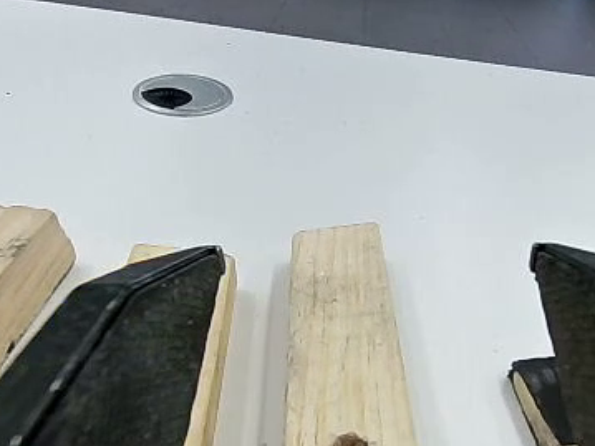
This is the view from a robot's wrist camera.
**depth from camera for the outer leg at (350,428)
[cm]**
13.7

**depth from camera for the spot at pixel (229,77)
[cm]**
35.8

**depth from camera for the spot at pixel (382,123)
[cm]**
32.0

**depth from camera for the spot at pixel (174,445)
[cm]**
8.2

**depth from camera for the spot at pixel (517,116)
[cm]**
33.9

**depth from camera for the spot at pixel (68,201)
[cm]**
24.5

